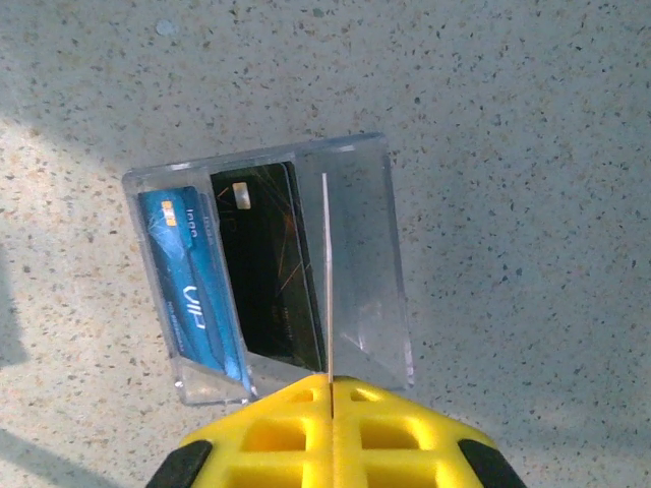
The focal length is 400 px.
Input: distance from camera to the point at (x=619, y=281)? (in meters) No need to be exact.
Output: 0.23m or so.
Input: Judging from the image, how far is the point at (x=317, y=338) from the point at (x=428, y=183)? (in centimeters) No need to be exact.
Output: My estimate is 10cm.
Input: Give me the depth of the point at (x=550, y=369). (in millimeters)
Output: Depth: 238mm.
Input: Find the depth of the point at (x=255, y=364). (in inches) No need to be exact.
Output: That's 9in.
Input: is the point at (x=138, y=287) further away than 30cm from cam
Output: no
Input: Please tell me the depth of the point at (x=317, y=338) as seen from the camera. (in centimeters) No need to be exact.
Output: 16cm.
